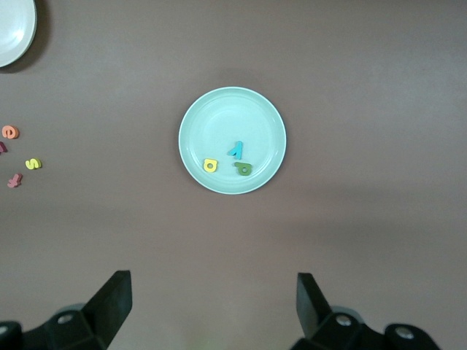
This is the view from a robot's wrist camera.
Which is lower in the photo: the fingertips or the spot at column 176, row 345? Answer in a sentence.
In the photo, the spot at column 176, row 345 appears lower than the fingertips.
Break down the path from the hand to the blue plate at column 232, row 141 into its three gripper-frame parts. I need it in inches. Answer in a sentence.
The fingertips need to go 0.3 inches to the right, 3.2 inches up and 15.4 inches forward.
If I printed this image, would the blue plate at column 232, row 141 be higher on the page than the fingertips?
Yes.
